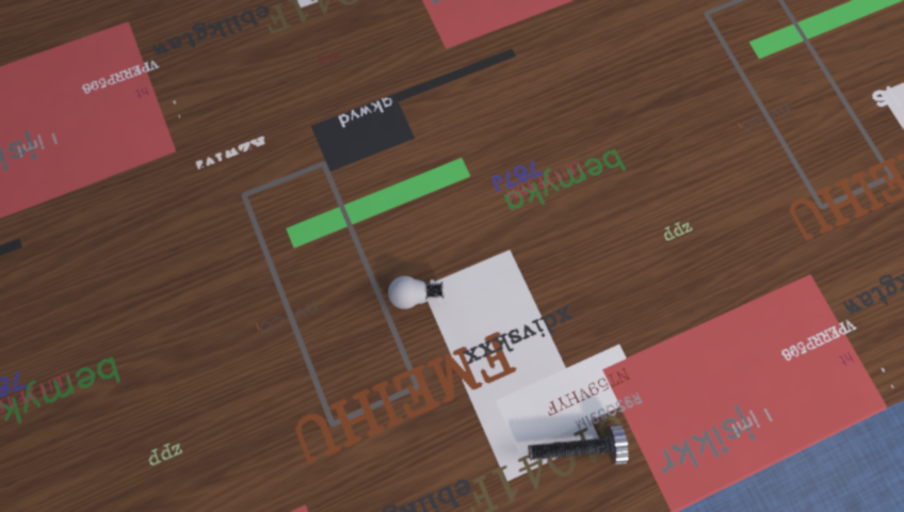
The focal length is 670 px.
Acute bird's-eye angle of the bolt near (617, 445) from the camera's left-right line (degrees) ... 5 degrees
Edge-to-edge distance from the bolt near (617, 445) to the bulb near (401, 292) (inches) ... 4.2 inches
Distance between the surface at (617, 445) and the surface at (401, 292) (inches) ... 6.4 inches
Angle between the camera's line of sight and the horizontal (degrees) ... 76 degrees
